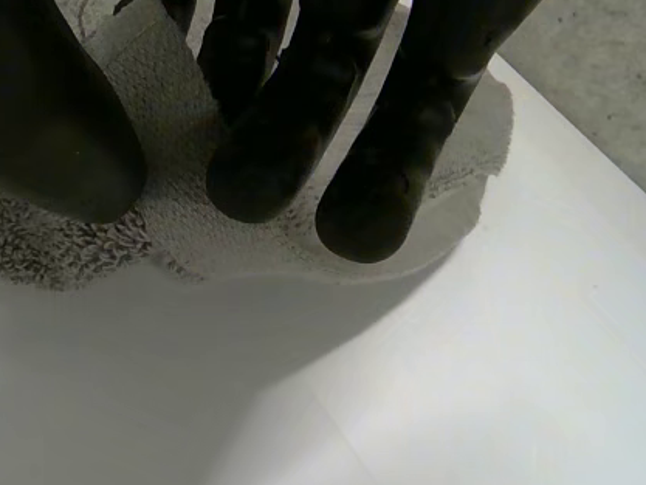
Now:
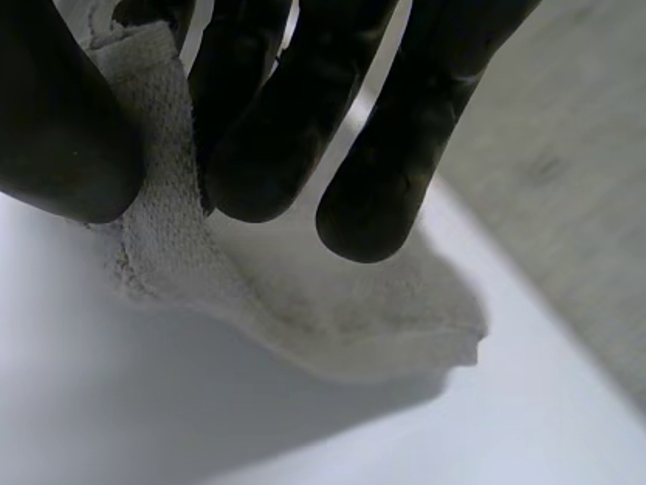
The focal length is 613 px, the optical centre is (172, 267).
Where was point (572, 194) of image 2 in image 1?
out of view
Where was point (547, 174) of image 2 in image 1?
out of view
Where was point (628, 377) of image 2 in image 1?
out of view
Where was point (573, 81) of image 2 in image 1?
out of view
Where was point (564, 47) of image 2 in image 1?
out of view
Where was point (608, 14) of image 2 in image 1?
out of view
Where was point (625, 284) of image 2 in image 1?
out of view
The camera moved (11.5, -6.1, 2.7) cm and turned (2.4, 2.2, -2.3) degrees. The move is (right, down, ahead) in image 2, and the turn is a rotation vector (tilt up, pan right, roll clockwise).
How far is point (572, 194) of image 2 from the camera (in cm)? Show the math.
In image 1: out of view, so can't triangulate
Estimated depth ≈ 49.4 cm
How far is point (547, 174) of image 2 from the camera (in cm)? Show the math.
In image 1: out of view, so can't triangulate
Estimated depth ≈ 50.5 cm
